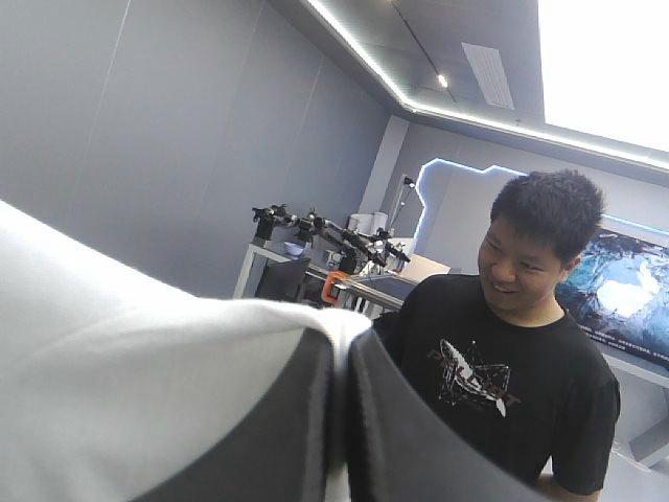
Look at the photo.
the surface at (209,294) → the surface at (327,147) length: 178 centimeters
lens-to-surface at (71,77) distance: 252 centimeters
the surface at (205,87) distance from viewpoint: 329 centimeters
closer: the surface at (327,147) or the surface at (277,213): The surface at (277,213)
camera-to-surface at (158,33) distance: 286 centimeters
